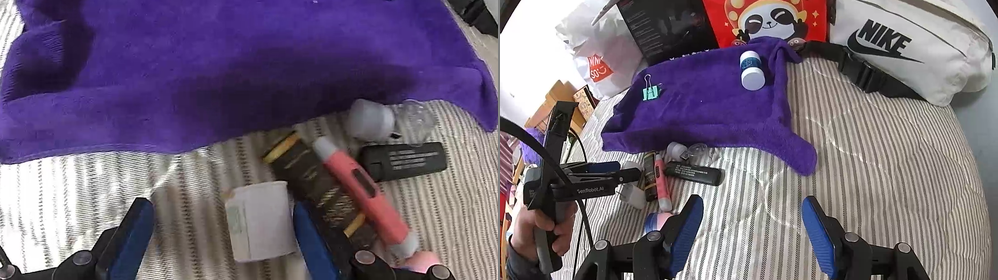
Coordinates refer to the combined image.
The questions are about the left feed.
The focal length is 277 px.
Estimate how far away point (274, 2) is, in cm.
17.9
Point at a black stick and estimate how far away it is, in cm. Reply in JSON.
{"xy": [402, 161], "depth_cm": 13.8}
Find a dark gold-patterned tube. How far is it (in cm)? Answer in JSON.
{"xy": [323, 193], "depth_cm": 12.8}
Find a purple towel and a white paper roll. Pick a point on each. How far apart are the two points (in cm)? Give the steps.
Purple towel: pixel (229, 36), depth ≈ 16.2 cm
White paper roll: pixel (261, 227), depth ≈ 10.6 cm
Offset across the image ≈ 9.8 cm
Depth offset = 16.2 - 10.6 = 5.6 cm
Distance = sqrt(offset across the image^2 + depth offset^2) = sqrt(9.8^2 + 5.6^2) = 11.3 cm
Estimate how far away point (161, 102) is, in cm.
10.9
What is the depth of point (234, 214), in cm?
11.2
